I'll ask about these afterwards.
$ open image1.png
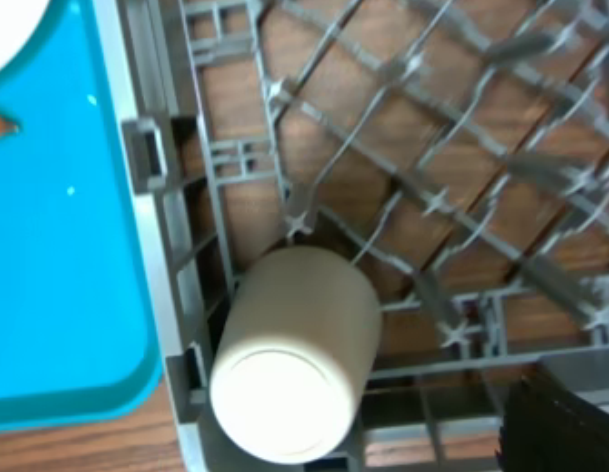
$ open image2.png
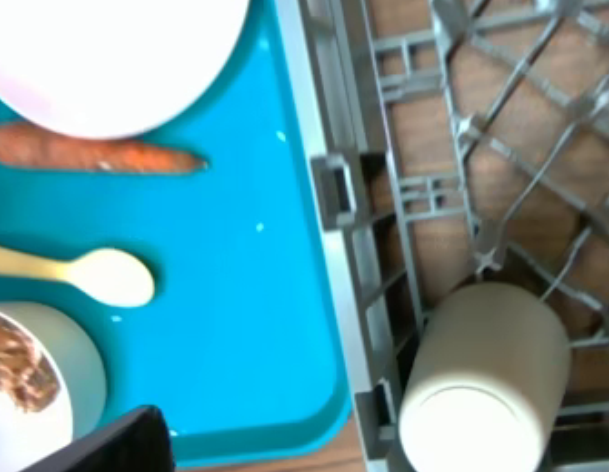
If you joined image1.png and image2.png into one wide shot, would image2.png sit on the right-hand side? no
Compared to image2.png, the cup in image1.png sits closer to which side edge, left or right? left
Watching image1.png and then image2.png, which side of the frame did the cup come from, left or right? left
